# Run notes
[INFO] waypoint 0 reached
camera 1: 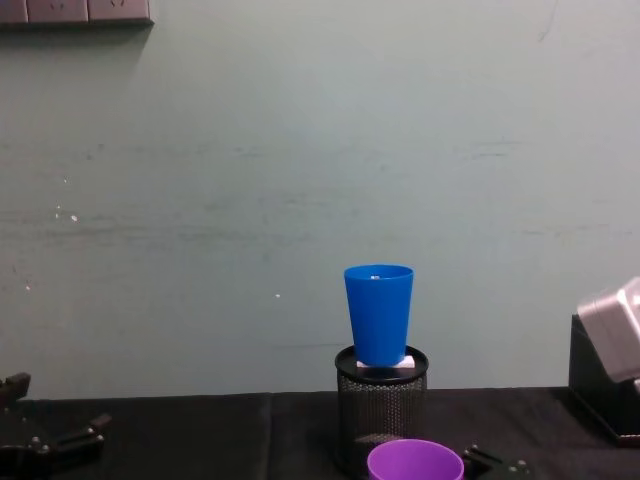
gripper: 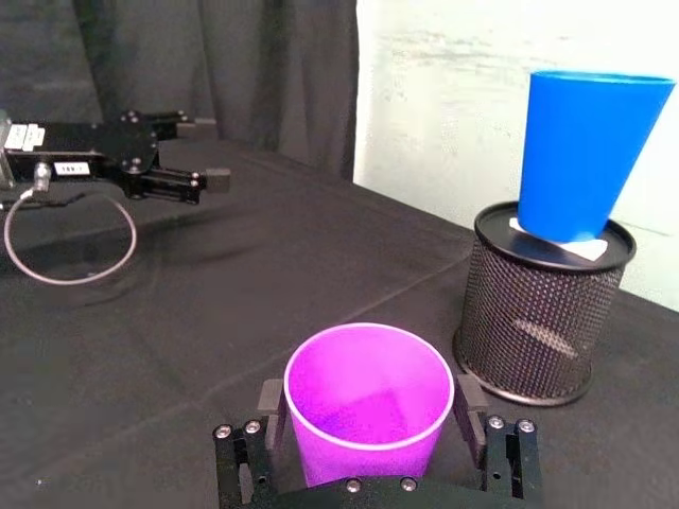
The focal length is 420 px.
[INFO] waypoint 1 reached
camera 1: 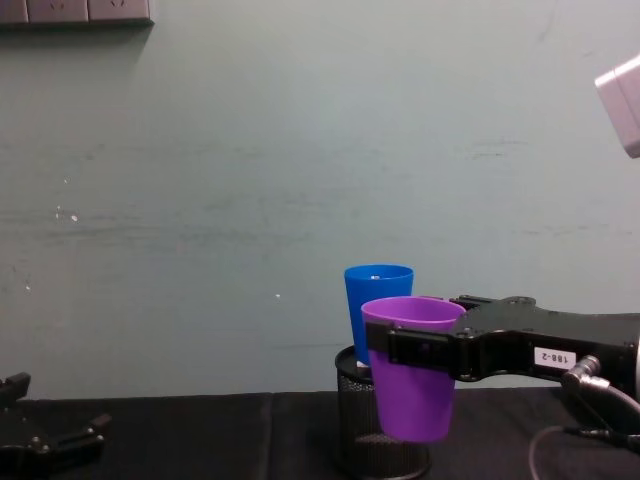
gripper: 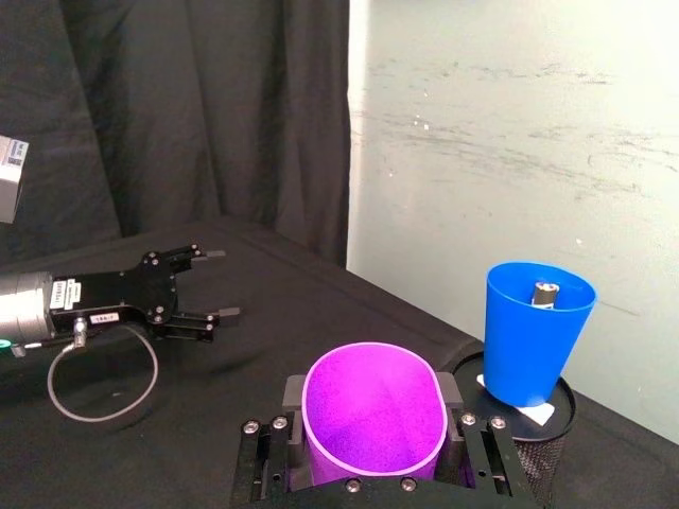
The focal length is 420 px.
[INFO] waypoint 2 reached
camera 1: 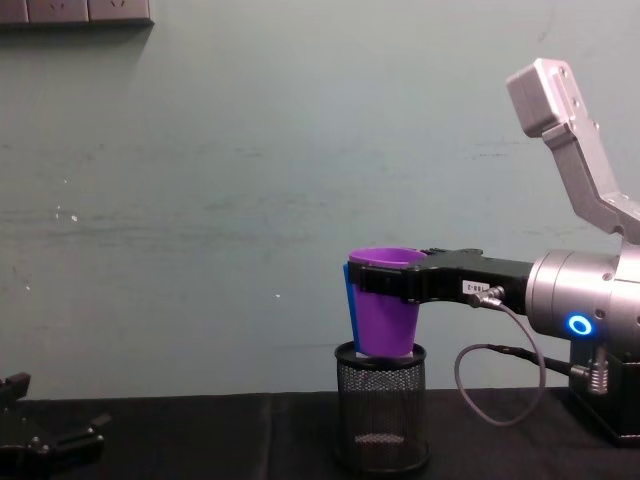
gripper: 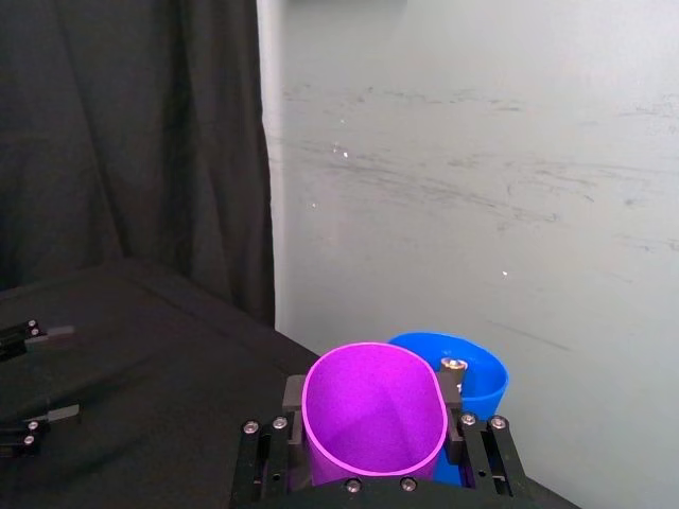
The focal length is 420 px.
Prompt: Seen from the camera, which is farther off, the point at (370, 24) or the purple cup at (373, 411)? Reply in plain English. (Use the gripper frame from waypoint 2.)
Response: Depth comparison of the point at (370, 24) and the purple cup at (373, 411): the farther is the point at (370, 24).

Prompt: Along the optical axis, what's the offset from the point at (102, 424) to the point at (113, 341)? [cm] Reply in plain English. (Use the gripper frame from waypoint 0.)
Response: The distance from the camera to the point at (113, 341) exceeds that to the point at (102, 424) by 6.3 centimetres.

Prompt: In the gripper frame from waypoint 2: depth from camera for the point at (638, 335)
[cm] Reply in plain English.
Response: In camera coordinates, the point at (638, 335) has a depth of 52.8 centimetres.

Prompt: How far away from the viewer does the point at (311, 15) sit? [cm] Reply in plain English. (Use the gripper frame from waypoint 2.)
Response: In camera coordinates, the point at (311, 15) has a depth of 72.3 centimetres.

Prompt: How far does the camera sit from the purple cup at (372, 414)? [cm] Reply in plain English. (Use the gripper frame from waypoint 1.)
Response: The depth of the purple cup at (372, 414) is 16.8 centimetres.

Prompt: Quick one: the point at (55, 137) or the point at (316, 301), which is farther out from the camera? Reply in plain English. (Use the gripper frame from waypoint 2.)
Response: Seen from the camera, of the point at (316, 301) and the point at (55, 137) the further one is the point at (316, 301).

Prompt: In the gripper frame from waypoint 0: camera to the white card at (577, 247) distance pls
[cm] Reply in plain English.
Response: The z-distance from the camera to the white card at (577, 247) is 22.2 centimetres.

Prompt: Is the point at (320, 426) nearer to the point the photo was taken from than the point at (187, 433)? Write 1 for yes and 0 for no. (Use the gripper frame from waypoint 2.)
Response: 1

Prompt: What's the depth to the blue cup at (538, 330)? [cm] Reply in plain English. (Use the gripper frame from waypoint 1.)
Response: The scene depth at the blue cup at (538, 330) is 23.8 centimetres.

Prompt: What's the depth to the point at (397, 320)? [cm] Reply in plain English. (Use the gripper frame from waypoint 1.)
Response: Seen from the camera, the point at (397, 320) lies at a depth of 53.7 centimetres.

